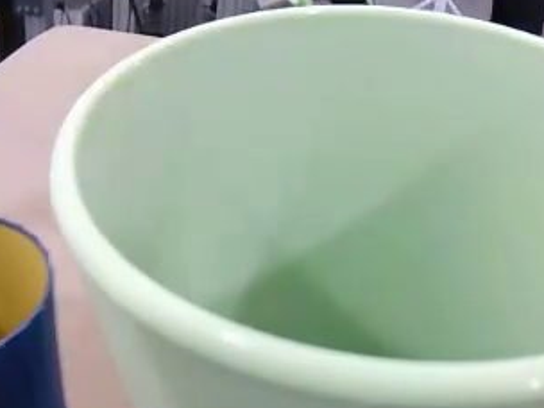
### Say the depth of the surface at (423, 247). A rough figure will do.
13 cm

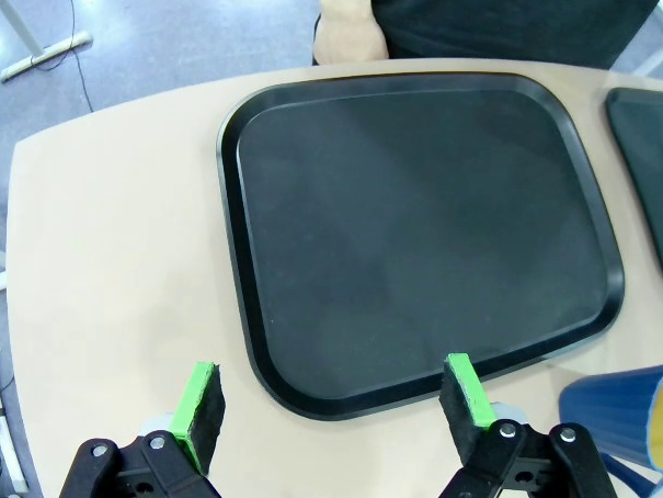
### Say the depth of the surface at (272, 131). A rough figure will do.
31 cm

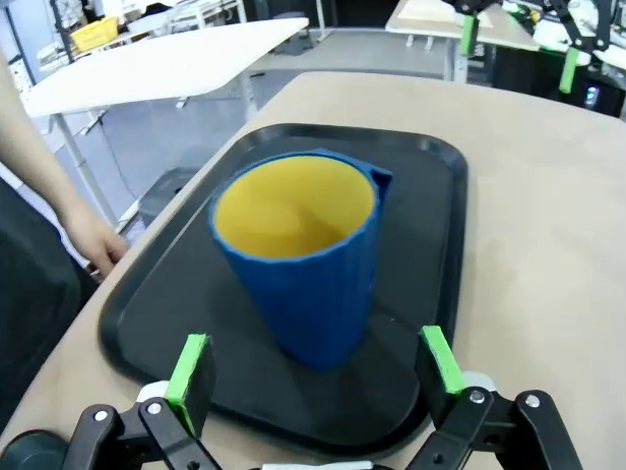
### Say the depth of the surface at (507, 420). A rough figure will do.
8 cm

